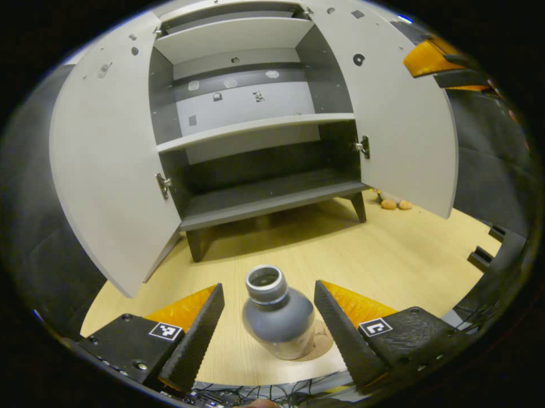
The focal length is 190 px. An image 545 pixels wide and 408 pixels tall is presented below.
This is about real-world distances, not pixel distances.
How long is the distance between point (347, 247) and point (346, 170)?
0.23 m

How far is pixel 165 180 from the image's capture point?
32.2 cm

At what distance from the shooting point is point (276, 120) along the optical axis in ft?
1.02

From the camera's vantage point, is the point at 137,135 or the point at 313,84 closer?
the point at 137,135

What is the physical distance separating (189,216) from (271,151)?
1.121 ft

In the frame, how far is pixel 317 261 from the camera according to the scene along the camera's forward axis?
340 mm

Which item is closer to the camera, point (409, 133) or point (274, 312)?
point (274, 312)

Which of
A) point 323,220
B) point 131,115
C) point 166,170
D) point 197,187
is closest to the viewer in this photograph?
point 131,115

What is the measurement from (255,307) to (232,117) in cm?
61.7

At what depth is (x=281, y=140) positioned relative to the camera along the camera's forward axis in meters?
0.55

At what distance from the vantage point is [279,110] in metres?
0.56

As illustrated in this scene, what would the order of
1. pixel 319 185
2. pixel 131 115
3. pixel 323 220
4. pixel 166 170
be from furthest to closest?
1. pixel 323 220
2. pixel 319 185
3. pixel 166 170
4. pixel 131 115

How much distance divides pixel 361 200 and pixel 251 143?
37.6 cm

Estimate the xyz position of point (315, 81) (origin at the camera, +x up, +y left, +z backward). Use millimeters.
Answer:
(465, -147, -462)

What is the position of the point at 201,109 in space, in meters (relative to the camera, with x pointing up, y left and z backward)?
(0.369, 0.242, -0.509)

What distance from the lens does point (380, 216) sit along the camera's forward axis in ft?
1.43

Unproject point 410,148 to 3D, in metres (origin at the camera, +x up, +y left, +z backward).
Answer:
(0.104, -0.223, -0.218)

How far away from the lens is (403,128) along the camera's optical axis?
0.702ft

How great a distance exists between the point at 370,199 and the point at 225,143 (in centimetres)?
51.0

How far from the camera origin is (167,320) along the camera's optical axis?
2.89 inches

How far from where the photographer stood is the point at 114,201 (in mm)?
163

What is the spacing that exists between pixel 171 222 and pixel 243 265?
0.599 feet

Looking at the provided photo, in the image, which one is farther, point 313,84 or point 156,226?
point 313,84
